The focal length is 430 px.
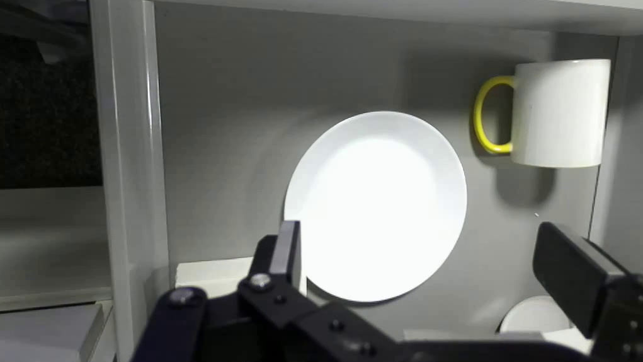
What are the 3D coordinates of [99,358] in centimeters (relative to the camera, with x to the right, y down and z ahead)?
(-18.0, 14.4, 35.4)

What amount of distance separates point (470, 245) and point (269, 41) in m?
0.30

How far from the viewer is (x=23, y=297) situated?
1.388 ft

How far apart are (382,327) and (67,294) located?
323mm

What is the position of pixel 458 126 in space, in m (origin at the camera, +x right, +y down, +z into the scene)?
(0.141, -0.056, 0.439)

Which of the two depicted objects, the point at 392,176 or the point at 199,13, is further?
the point at 392,176

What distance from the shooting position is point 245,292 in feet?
0.36

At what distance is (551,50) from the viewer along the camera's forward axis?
450 mm

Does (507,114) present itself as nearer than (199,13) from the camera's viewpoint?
No

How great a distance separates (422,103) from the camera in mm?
423

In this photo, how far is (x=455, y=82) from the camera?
428 mm

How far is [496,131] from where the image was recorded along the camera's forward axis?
452 millimetres

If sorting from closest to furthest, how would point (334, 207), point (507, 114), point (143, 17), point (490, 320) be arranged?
point (143, 17)
point (334, 207)
point (507, 114)
point (490, 320)

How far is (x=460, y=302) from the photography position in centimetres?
48.7

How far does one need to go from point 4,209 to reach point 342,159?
636 mm

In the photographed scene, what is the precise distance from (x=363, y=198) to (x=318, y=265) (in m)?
0.08

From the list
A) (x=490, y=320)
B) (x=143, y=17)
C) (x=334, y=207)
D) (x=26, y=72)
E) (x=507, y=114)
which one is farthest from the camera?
(x=26, y=72)

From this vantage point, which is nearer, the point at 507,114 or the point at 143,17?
the point at 143,17

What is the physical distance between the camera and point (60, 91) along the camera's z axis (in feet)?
3.19

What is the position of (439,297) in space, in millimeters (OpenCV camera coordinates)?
(132, 131, 478)

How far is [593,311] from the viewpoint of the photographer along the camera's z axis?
0.400 ft

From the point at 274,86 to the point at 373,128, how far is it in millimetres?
101

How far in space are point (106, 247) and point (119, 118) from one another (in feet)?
1.04
